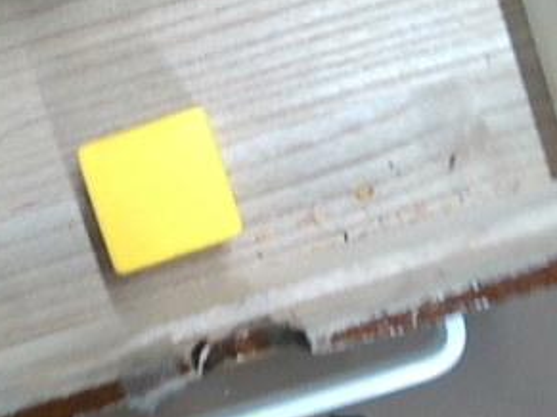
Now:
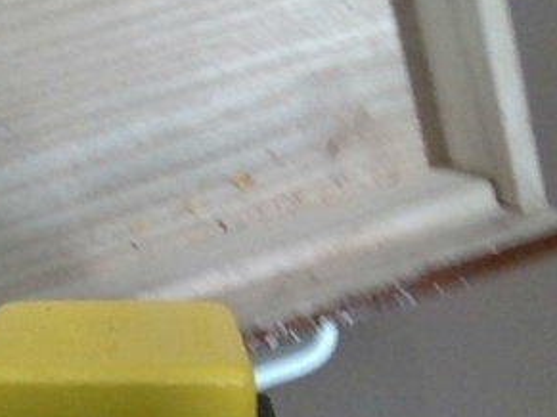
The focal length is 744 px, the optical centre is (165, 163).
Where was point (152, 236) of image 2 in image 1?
[277, 245]
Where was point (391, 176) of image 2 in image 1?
[513, 188]
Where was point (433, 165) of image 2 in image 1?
[554, 176]
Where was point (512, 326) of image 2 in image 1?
out of view
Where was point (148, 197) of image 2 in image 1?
[273, 207]
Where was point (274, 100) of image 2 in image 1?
[393, 114]
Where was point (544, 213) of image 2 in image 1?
out of view
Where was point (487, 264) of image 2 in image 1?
out of view
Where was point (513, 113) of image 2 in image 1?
out of view
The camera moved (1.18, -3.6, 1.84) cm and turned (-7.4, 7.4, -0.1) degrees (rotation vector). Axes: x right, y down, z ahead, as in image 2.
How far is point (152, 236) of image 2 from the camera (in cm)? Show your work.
Same point in image 1: (277, 245)
Lens distortion: small
Without the rotation = (277, 245) rotated by (7.4, -7.4, 0.1) degrees = (180, 148)
Disparity in y = 148 − 236 = -88 px
Pixels from centre = 148 − 163 = -15 px
Depth = (focal length × move down − pixels from centre × move ahead) ÷ disparity = (744 × (-3.6) − (-15) × 1.84) ÷ (-88) = (-2678.4 − (-27.6)) ÷ (-88) = -2650.8 ÷ (-88) = 30.1 cm
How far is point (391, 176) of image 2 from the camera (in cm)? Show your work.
Same point in image 1: (513, 188)
Lens distortion: small
Without the rotation = (513, 188) rotated by (7.4, -7.4, 0.1) degrees = (403, 93)
Disparity in y = 93 − 176 = -83 px
Pixels from centre = 93 − 163 = -70 px
Depth = (focal length × move down − pixels from centre × move ahead) ÷ disparity = (744 × (-3.6) − (-70) × 1.84) ÷ (-83) = (-2678.4 − (-128.8)) ÷ (-83) = -2549.6 ÷ (-83) = 30.7 cm
